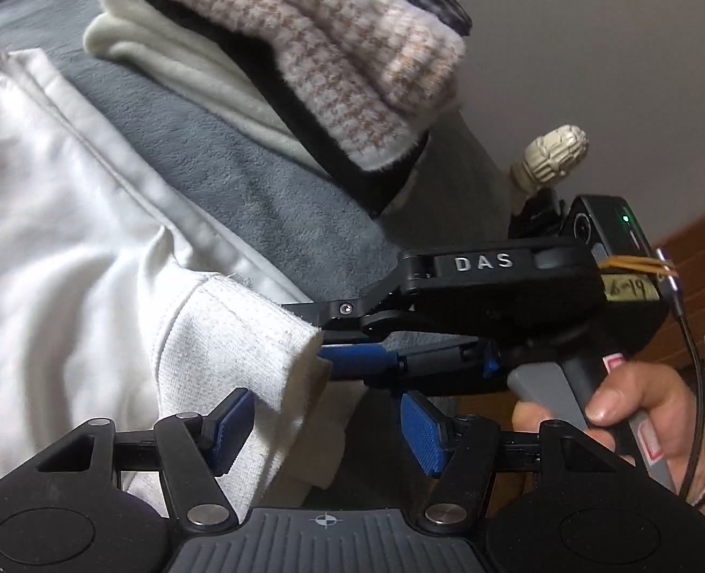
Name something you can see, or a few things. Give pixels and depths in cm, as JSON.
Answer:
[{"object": "carved cream bedpost", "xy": [548, 157], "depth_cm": 56.5}, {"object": "grey-blue blanket", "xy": [246, 180], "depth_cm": 27.6}, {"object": "white garment", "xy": [4, 218], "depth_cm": 16.5}]

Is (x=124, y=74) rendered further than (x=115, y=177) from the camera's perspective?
Yes

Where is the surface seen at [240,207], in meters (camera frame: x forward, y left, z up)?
(0.265, 0.076, 0.055)

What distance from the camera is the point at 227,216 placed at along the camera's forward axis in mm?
260

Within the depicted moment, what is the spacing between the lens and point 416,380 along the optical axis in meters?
0.22

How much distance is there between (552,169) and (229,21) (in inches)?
20.90

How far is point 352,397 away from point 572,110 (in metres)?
1.26

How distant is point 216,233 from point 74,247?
0.09 metres

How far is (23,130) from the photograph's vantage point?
0.19m

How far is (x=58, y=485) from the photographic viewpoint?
5.5 cm

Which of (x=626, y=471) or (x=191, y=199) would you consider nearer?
(x=626, y=471)

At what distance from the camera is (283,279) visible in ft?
0.83

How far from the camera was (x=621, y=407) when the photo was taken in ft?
0.46

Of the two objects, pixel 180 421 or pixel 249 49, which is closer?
pixel 180 421

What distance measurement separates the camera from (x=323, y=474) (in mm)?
214

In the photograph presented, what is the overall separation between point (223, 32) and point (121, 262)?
0.570 feet

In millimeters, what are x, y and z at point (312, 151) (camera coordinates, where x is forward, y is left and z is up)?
(295, 30, 103)

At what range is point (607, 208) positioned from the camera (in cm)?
18.0
